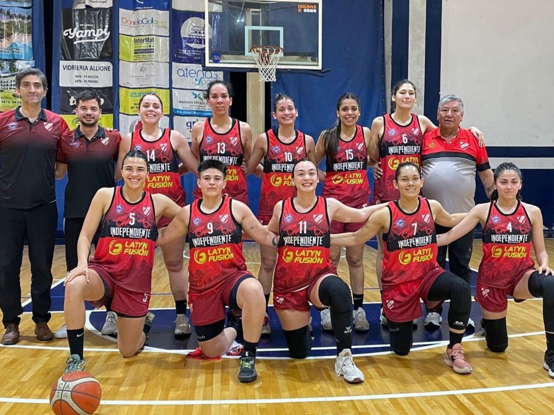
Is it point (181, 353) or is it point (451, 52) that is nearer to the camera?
point (181, 353)

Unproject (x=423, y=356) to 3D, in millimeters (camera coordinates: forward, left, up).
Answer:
(3512, -1017, -1035)

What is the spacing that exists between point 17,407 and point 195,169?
2.10 metres

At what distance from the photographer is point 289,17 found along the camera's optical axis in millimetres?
8372

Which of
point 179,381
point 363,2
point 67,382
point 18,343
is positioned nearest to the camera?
point 67,382

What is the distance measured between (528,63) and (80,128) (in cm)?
954

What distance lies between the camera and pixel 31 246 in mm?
3836

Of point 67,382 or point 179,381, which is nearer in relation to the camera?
point 67,382

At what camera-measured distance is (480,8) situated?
1022 cm

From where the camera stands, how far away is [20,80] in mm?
3729

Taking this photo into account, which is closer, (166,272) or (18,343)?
(18,343)

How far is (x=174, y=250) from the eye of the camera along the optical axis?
3.96 meters

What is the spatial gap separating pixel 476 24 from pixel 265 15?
4657 mm

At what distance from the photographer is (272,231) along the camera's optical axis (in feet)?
11.8

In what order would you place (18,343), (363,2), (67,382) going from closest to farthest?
(67,382), (18,343), (363,2)

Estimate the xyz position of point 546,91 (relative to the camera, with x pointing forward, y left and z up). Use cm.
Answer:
(1043, -554, 239)

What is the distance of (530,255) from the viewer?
3.53 m

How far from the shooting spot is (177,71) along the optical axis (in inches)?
369

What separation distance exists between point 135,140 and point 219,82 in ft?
2.71

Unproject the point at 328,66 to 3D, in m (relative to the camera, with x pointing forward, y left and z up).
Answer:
(9.72, -1.00, 2.70)

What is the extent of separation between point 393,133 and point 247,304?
77.2 inches

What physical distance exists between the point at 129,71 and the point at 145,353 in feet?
22.6

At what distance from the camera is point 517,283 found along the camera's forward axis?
3.46 metres
